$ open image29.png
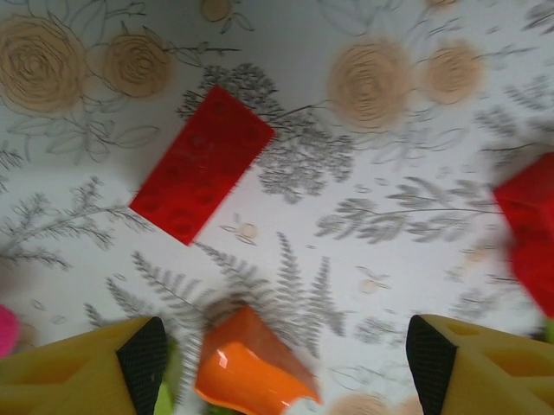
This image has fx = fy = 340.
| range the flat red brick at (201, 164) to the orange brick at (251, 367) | 9.5 cm |
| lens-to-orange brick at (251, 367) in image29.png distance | 15.4 cm |
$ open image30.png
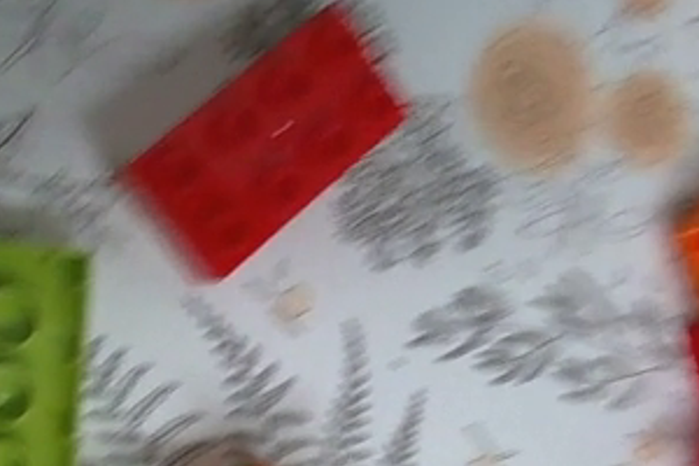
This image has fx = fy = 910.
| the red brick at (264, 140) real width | 3.1 cm |
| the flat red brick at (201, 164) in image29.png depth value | 14.1 cm |
